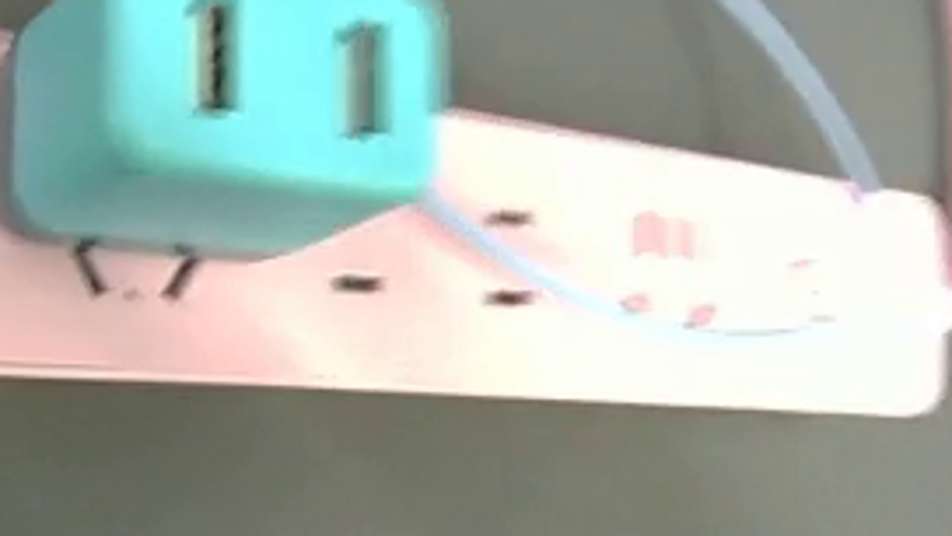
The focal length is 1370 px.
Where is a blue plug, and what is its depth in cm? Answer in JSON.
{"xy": [218, 99], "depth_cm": 14.8}
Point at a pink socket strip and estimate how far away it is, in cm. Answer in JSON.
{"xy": [694, 239], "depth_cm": 24.3}
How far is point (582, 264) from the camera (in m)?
0.230
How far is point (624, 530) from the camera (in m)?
0.269
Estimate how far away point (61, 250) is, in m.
0.183
